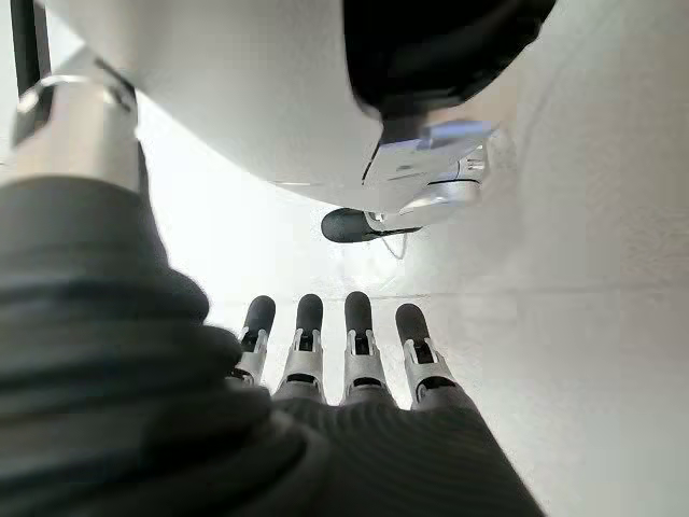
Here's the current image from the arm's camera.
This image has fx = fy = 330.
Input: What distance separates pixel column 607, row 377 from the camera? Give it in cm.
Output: Around 35.5 centimeters
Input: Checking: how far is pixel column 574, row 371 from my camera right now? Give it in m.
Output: Around 0.361 meters
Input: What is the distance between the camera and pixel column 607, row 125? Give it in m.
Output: Around 0.348 meters
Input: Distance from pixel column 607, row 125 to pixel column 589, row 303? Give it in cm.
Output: Around 17.8 centimeters
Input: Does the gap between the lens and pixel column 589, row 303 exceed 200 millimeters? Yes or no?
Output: Yes
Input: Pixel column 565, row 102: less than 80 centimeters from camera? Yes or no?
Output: Yes
